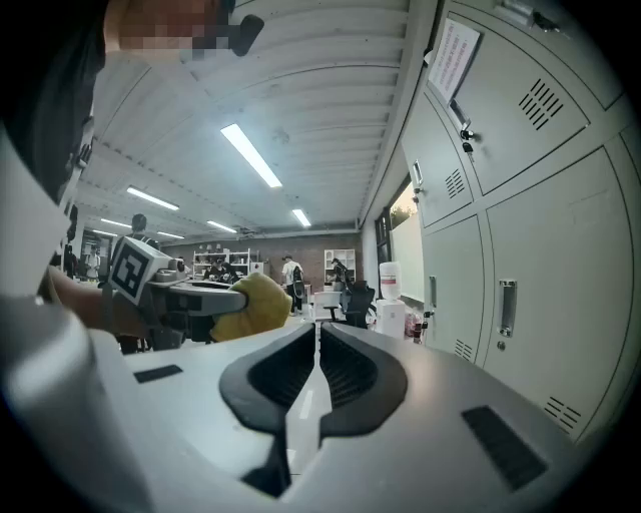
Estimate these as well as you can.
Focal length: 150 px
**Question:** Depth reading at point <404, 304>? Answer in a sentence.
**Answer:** I'd say 153.1 cm.

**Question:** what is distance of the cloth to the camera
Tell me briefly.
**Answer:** 18.1 cm, roughly.

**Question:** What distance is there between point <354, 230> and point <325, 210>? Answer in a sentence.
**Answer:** My estimate is 113.1 cm.

